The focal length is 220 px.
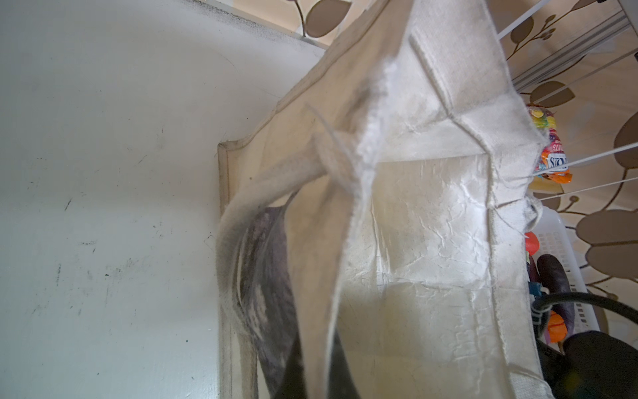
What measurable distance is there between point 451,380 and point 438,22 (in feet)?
0.986

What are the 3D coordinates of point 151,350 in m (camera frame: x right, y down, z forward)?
(-0.183, 0.155, 0.243)

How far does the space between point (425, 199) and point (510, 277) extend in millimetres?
113

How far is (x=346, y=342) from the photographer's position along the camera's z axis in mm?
309

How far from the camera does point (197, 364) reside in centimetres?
25.7

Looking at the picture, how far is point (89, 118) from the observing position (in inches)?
10.77

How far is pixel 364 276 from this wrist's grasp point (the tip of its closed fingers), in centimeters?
26.5

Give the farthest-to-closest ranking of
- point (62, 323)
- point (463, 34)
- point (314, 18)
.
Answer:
1. point (314, 18)
2. point (62, 323)
3. point (463, 34)

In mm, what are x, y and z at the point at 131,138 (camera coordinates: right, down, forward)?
(-243, -72, 287)

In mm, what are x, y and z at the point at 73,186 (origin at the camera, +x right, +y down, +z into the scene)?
(-276, -13, 250)

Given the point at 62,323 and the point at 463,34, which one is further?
the point at 62,323

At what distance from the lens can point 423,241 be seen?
28.4 cm

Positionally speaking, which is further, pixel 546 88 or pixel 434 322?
pixel 546 88

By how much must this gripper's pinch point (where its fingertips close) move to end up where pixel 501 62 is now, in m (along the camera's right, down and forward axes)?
(0.100, -0.120, 0.026)

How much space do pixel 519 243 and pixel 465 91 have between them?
0.176m

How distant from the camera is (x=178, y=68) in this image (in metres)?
0.341

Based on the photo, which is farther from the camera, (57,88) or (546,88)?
(546,88)

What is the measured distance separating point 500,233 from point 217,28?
506 mm

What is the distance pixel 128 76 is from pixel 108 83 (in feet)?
0.082

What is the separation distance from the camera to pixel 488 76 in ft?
0.410

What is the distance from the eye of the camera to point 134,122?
29.4 centimetres

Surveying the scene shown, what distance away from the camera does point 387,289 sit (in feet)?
1.090

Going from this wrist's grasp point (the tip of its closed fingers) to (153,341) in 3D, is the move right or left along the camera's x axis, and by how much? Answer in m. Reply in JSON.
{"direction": "left", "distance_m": 0.182}

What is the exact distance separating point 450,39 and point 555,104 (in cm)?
85.6

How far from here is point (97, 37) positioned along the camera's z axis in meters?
0.302

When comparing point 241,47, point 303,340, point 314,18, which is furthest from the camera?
point 314,18

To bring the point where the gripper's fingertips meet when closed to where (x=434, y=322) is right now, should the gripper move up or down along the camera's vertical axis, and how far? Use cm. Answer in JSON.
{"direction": "down", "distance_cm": 9.0}
